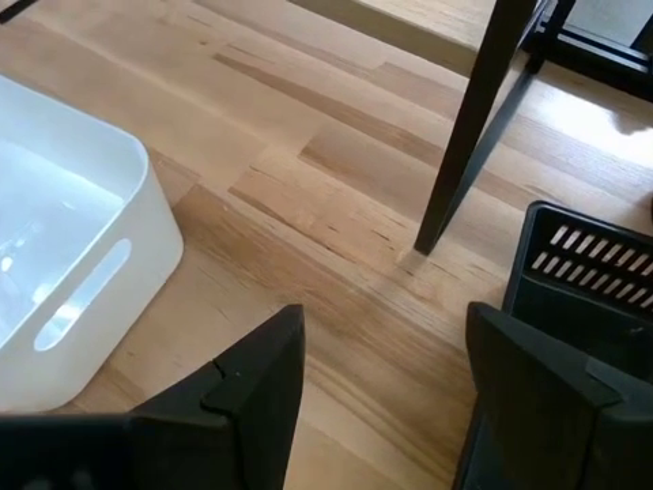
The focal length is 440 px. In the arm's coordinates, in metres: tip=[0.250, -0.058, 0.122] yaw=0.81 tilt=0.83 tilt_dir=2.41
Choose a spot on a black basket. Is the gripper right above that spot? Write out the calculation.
Black basket: at (641, 313)
Going straight down, the gripper lands at: (383, 402)
Offset right in the image ≈ 0.150 m
Offset up in the image ≈ 0.049 m
Image right, in the arm's axes = (cos(yaw), sin(yaw)) = (cos(0.81), sin(0.81)) = (0.689, 0.724)
Image up, in the arm's axes = (-sin(yaw), cos(yaw)) = (-0.724, 0.689)
Move = offset right · image right + offset up · image up = 0.150 · (0.689, 0.724) + 0.049 · (-0.724, 0.689) = (0.068, 0.142) m
Goal = tip + move = (0.250, -0.058) + (0.068, 0.142) = (0.318, 0.084) m
Distance to move = √(0.068² + 0.142²) = 0.157 m
Lined up (within 0.02 m)? 0.157 ≥ 0.02, so no
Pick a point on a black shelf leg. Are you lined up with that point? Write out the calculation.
Black shelf leg: at (476, 136)
Going straight down, the gripper lands at: (383, 402)
Offset right in the image ≈ 0.035 m
Offset up in the image ≈ 0.083 m
Image right, in the arm's axes = (cos(yaw), sin(yaw)) = (cos(0.81), sin(0.81)) = (0.689, 0.724)
Image up, in the arm's axes = (-sin(yaw), cos(yaw)) = (-0.724, 0.689)
Move = offset right · image right + offset up · image up = 0.035 · (0.689, 0.724) + 0.083 · (-0.724, 0.689) = (-0.036, 0.083) m
Goal = tip + move = (0.250, -0.058) + (-0.036, 0.083) = (0.214, 0.025) m
Distance to move = √((-0.036)² + 0.083²) = 0.090 m
Lined up (within 0.02 m)? 0.090 ≥ 0.02, so no
